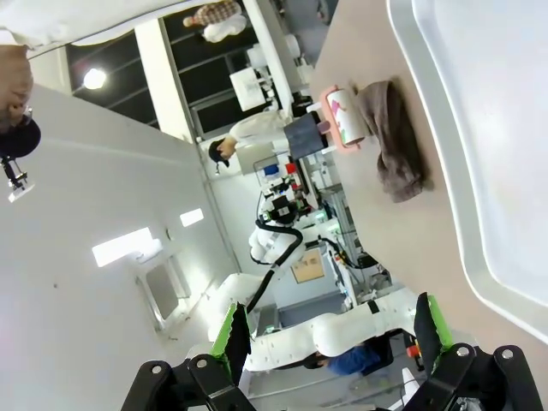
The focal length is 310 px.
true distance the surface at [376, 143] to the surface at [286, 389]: 4019mm
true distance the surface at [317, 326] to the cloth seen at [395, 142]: 635mm
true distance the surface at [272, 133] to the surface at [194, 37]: 3251mm
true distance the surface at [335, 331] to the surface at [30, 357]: 1622mm
